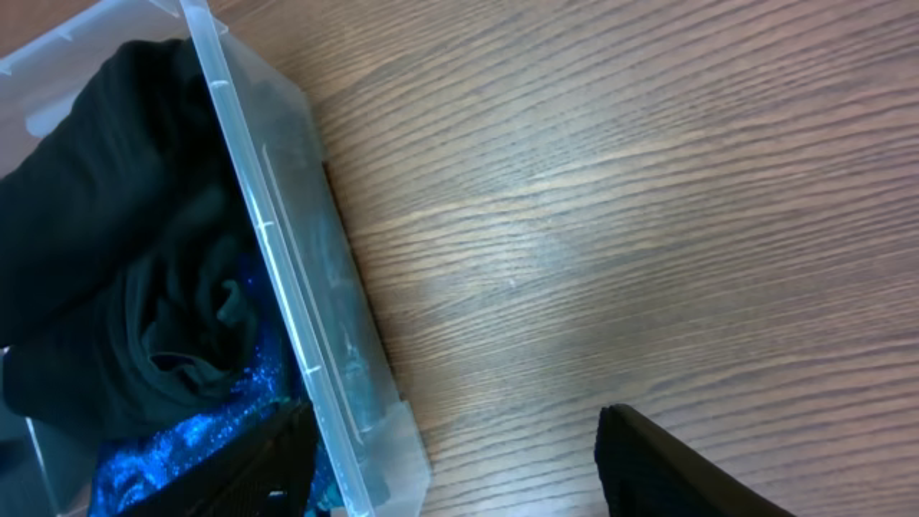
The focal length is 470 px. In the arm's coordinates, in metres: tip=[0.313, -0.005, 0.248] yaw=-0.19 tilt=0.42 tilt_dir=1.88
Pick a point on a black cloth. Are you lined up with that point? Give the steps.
Black cloth: pixel (129, 322)
Going straight down, the gripper lands at: (529, 283)
Offset right in the image: about -0.203 m
Offset up in the image: about -0.010 m
Image right, in the arm's axes = (cos(yaw), sin(yaw)) = (cos(-0.19), sin(-0.19)) = (0.982, -0.189)
Image up, in the arm's axes = (-sin(yaw), cos(yaw)) = (0.189, 0.982)
Move = offset right * image right + offset up * image up = -0.203 * (0.982, -0.189) + (-0.010) * (0.189, 0.982) = (-0.201, 0.029) m
New position = tip + move = (0.313, -0.005) + (-0.201, 0.029) = (0.112, 0.024) m
Length of the move = sqrt((-0.201)^2 + 0.029^2) = 0.203 m
Lined up (within 0.02 m)? 0.203 >= 0.02, so no
